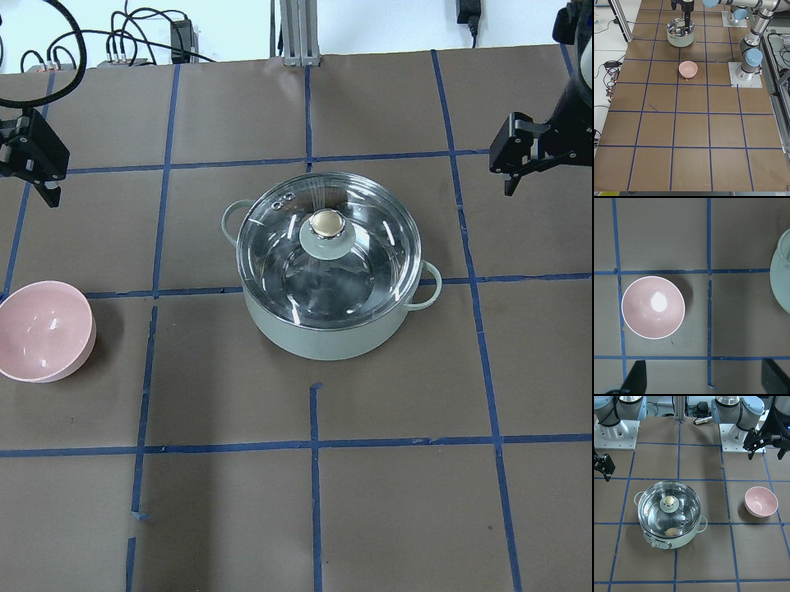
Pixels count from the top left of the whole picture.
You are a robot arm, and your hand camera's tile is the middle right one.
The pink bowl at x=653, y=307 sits 356mm from the gripper's fingertips.
